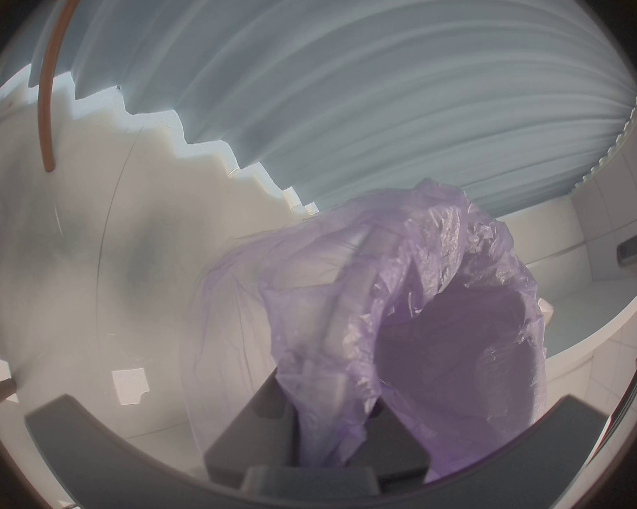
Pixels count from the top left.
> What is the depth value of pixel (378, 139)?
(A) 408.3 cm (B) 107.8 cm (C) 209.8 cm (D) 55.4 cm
D
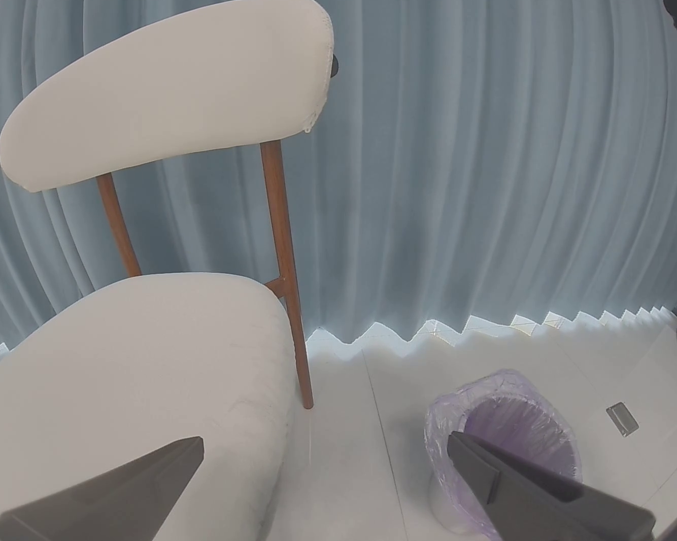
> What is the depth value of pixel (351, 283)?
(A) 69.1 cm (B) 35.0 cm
A
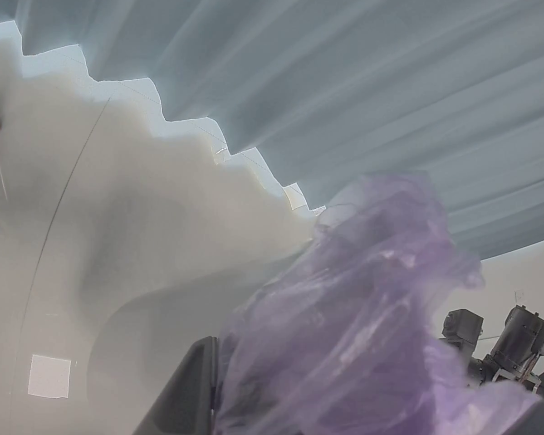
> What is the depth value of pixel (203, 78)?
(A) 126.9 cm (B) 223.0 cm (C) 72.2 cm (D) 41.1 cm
D
